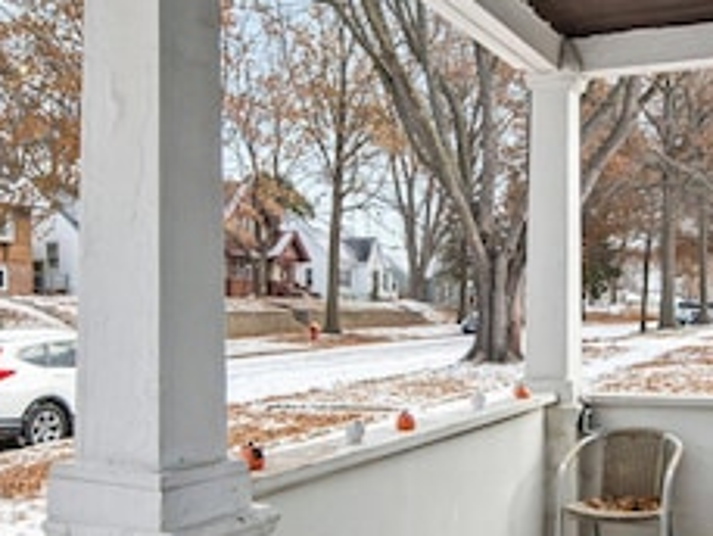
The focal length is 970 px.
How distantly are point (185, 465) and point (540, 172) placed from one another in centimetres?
307

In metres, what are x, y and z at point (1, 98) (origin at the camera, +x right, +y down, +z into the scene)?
(-5.77, -2.71, 16.82)

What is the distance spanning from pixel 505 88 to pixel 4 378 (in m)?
7.50

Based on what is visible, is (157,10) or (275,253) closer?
(157,10)

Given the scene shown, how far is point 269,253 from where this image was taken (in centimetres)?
3100

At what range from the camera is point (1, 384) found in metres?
8.37

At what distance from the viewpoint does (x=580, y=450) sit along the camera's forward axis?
4436 millimetres

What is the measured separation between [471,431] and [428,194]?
21.4 meters

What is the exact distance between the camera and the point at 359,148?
18.0m

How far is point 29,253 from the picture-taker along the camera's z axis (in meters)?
27.7

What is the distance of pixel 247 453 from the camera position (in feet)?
8.06

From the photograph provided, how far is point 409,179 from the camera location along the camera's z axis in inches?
920

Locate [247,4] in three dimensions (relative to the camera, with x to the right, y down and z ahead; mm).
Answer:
(-1223, -3005, 11746)

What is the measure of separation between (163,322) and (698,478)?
127 inches

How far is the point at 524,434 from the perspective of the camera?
4.21 metres

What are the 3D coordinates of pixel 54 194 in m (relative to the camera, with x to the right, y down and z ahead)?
(-5.09, -1.18, 17.19)

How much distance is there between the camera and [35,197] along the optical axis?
20226mm

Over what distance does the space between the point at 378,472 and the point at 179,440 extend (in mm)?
1093

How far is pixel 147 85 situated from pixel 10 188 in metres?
18.0
